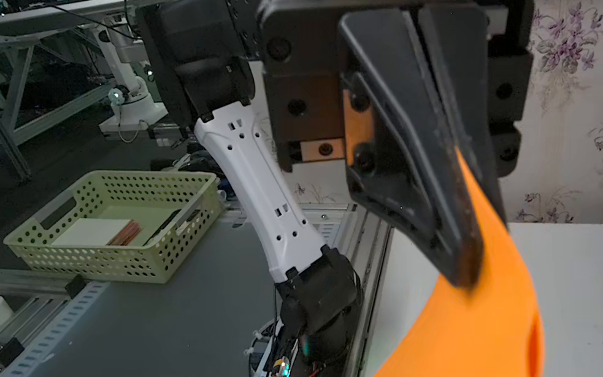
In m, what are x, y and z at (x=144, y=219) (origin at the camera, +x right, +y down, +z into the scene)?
(-0.304, 0.056, 0.920)

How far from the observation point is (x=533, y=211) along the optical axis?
716 mm

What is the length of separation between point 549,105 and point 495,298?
671 mm

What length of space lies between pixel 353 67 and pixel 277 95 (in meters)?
0.033

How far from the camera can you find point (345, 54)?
0.126 metres

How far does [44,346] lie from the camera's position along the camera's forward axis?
0.711 meters

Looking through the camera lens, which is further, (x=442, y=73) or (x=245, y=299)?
(x=245, y=299)

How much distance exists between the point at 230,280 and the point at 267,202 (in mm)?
288

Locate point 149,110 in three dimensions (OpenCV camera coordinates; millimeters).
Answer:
(-441, -224, 1364)

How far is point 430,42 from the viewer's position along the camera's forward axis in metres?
0.114

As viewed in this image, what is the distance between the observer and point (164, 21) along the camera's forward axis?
0.426 metres

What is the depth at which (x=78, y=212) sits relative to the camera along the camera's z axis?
93.4 centimetres

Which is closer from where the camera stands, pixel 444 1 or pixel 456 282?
pixel 456 282

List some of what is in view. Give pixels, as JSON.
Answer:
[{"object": "paper", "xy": [452, 364]}]

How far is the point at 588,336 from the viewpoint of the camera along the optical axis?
0.481 meters

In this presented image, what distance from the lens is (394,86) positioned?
10.7 cm

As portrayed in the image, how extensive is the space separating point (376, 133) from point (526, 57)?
63 mm
